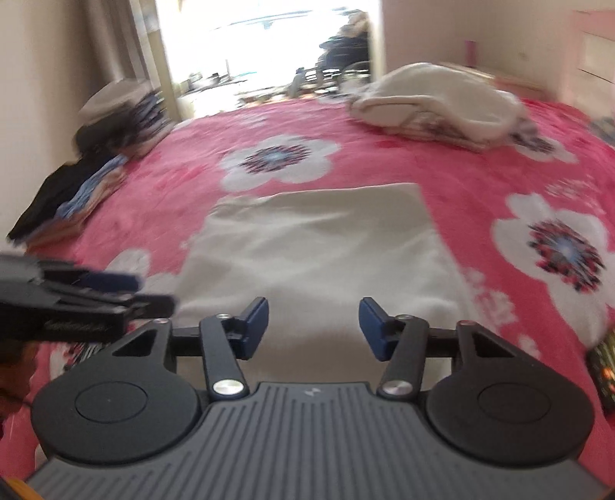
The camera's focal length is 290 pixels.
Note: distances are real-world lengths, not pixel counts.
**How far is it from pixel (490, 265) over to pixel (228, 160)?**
0.50 m.

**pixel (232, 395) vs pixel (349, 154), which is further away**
Pixel (349, 154).

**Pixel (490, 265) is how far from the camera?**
0.26 m.

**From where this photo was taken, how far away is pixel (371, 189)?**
0.31 m.

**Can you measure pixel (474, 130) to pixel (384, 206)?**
0.36 m.

